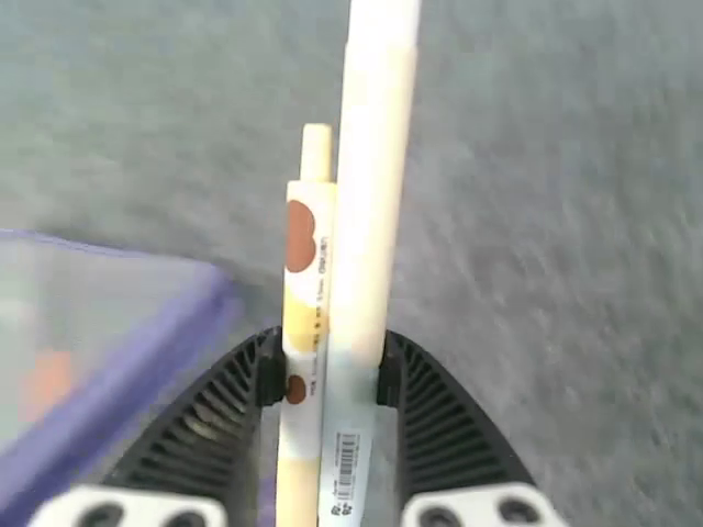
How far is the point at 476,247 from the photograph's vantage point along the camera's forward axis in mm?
230

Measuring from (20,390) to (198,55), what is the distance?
200 mm

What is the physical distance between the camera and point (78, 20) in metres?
0.303

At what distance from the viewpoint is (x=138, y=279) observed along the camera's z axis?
9.96 inches

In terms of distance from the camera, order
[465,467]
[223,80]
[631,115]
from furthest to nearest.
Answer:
[223,80] → [631,115] → [465,467]

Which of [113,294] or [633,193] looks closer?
[633,193]

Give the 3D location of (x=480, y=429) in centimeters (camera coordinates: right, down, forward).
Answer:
(2.2, 3.1, 9.3)

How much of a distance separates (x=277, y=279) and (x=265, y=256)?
1.4cm

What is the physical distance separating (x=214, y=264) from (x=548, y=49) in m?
0.199

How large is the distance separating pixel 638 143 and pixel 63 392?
0.297 m

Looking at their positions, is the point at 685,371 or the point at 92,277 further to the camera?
the point at 92,277

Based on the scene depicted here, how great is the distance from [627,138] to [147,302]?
243 mm

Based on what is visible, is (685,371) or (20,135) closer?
(685,371)

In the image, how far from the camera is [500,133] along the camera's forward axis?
242 millimetres

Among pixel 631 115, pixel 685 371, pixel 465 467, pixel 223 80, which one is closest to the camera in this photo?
pixel 465 467

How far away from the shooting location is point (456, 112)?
0.816 ft

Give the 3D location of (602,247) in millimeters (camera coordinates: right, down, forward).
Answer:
(106, -7, 221)

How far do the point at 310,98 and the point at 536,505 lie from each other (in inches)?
9.17

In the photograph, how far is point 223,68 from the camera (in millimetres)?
278

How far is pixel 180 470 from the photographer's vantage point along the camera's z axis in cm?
8.1

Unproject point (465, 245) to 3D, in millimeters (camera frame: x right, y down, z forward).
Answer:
(48, -9, 231)

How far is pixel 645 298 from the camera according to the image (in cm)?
21.2

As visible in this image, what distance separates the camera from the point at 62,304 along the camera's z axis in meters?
0.256
